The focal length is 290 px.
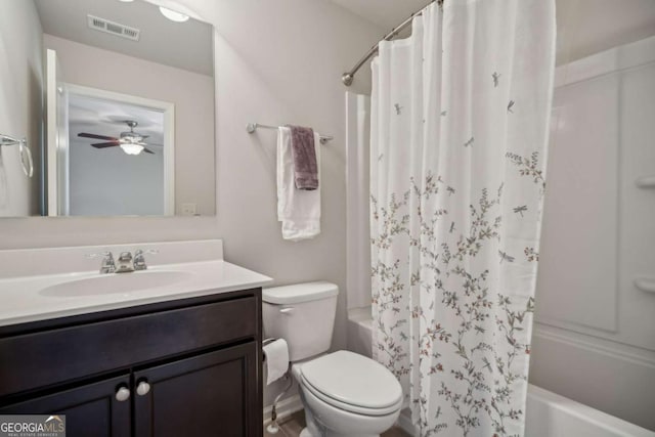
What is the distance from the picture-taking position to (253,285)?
3.38 feet

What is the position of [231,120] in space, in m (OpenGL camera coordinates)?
(-0.49, 0.50, -1.51)

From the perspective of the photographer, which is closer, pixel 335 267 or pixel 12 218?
pixel 12 218

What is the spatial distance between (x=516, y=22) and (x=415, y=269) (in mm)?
997

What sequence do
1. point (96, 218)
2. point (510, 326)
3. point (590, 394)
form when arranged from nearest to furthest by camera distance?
point (510, 326) → point (96, 218) → point (590, 394)

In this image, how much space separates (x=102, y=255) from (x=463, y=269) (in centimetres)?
143

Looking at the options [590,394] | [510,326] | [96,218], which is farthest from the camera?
[590,394]

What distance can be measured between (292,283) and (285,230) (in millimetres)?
326

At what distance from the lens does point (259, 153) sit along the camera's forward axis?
1589 mm

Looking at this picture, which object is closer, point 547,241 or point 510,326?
point 510,326

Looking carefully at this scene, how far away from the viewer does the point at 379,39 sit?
2.11 m

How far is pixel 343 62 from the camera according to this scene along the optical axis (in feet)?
6.31

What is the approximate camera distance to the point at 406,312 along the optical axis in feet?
4.88

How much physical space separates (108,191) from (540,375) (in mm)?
2250

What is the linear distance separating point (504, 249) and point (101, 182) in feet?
5.15

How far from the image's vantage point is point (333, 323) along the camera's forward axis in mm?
1612

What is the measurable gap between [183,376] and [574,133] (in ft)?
6.59

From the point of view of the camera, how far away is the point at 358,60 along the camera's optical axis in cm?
199

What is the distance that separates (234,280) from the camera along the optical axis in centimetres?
104

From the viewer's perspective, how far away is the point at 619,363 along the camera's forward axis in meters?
1.34

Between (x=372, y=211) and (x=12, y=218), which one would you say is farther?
(x=372, y=211)

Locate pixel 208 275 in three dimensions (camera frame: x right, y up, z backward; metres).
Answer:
(-0.46, -0.22, -1.12)

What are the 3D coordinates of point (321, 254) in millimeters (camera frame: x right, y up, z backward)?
(-35, -224, -1840)
